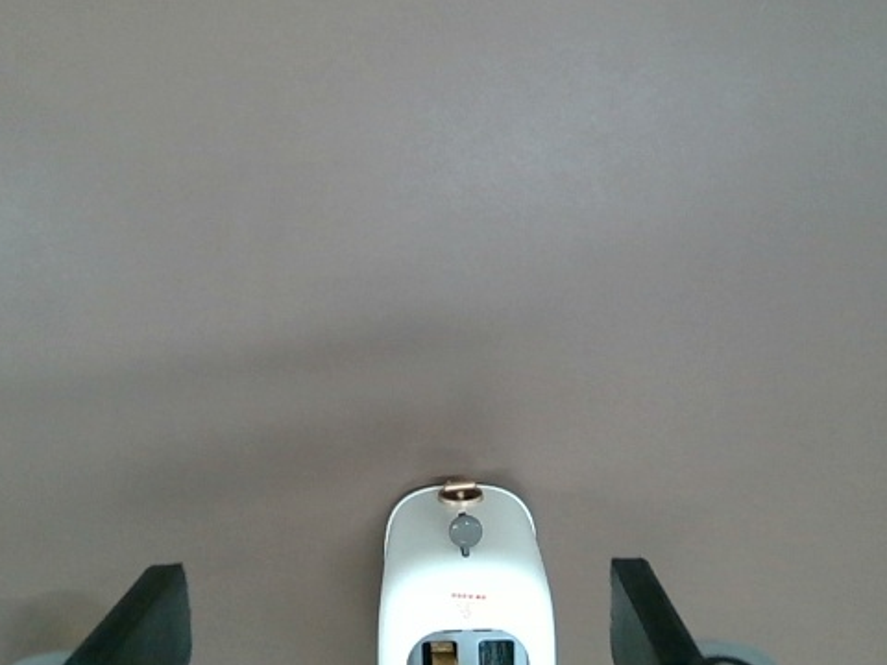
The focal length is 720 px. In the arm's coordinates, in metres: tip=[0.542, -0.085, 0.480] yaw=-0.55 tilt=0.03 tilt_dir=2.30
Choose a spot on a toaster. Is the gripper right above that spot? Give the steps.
Toaster: pixel (398, 608)
Going straight down, the gripper lands at: (444, 321)
Error right in the image ≈ -0.036 m
Error up in the image ≈ -0.206 m
Image right, in the arm's axes = (cos(yaw), sin(yaw)) = (cos(-0.55), sin(-0.55)) = (0.853, -0.523)
Image up, in the arm's axes = (-sin(yaw), cos(yaw)) = (0.523, 0.853)
Move = error right × image right + error up × image up = -0.036 × (0.853, -0.523) + (-0.206) × (0.523, 0.853) = (-0.138, -0.157) m
Target = tip + move = (0.542, -0.085) + (-0.138, -0.157) = (0.404, -0.242) m
Length of the move = √((-0.138)² + (-0.157)²) = 0.209 m
Lined up (within 0.02 m)? 0.209 ≥ 0.02, so no
